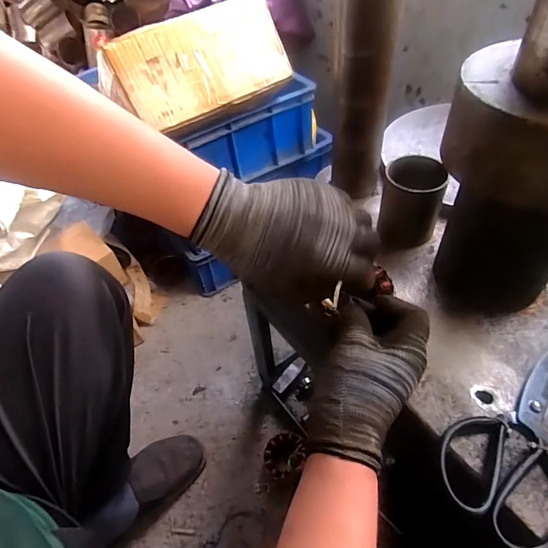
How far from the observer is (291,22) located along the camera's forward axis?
1.221 meters

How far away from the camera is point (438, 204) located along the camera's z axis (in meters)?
0.510

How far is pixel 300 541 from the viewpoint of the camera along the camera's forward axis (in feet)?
0.865

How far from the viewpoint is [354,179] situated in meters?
0.550

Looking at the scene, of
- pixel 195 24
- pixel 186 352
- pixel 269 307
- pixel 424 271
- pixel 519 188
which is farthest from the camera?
pixel 186 352

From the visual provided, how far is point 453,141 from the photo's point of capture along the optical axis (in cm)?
34.3

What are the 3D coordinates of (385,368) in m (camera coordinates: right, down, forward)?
(0.085, 0.072, 0.309)

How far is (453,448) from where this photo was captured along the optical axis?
13.71 inches

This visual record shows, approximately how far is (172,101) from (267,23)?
8.43 inches

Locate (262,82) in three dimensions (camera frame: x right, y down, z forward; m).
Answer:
(-0.020, -0.331, 0.719)

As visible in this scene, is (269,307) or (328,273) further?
(269,307)

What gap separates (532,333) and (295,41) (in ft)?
4.294

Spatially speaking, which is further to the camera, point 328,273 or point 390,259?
point 390,259

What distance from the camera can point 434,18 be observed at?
1033mm

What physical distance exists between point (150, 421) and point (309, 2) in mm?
1303

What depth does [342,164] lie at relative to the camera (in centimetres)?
54.1

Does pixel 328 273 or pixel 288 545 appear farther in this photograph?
pixel 328 273

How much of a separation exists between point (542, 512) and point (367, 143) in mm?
414

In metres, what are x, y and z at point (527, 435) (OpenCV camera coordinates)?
(0.219, 0.139, 0.348)

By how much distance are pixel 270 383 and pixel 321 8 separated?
3.813 feet

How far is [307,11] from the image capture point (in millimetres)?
1351

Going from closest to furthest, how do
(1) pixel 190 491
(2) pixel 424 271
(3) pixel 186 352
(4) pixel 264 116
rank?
(2) pixel 424 271
(1) pixel 190 491
(4) pixel 264 116
(3) pixel 186 352

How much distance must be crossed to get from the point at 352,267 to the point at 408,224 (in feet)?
0.772
